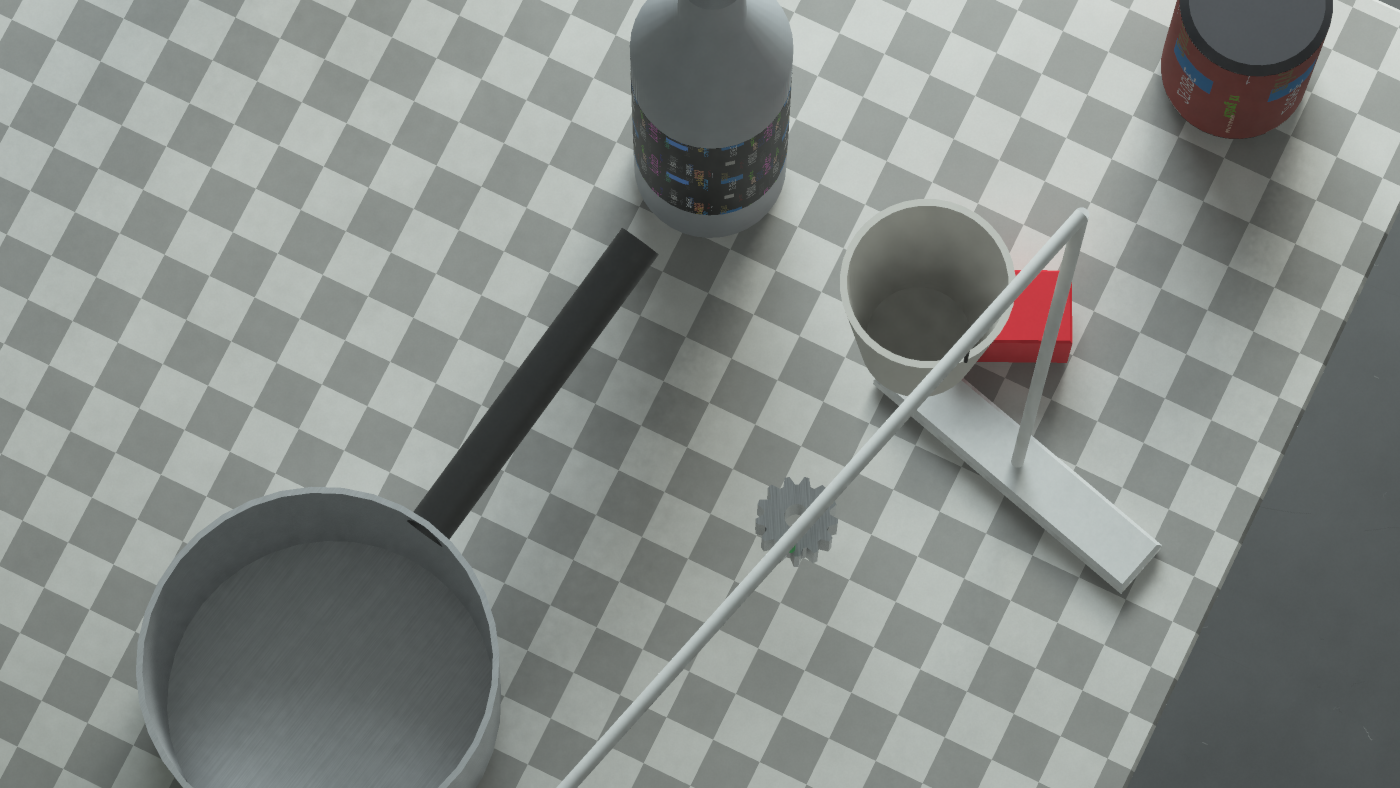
Input: Please report the distance between the lens and the cup @ (922, 289).
[1] 6.21 meters
[2] 3.71 meters
[3] 2.21 meters
Output: [3]
Input: Could you estimate how far the pot @ (352, 611) is from the camera?
[1] 2.49 meters
[2] 3.50 meters
[3] 6.90 meters
[4] 4.92 meters
Output: [1]
Input: Find the distance between the spot at pixel (574, 624) and the camera.
[1] 1.48 meters
[2] 0.88 meters
[3] 4.21 meters
[4] 2.50 meters
Output: [4]
Input: The gear @ (787, 506) and the can @ (1242, 61): which is further from the camera?
[1] the can
[2] the gear
Output: [1]
Input: What's the depth of the spot at pixel (1351, 547) in this frame?
[1] 3.21 meters
[2] 1.47 meters
[3] 0.67 meters
Output: [1]
Input: Work out how far the spot at pixel (1381, 710) is from the camera's viewpoint.
[1] 2.09 meters
[2] 1.38 meters
[3] 3.18 meters
[4] 4.83 meters
Output: [3]
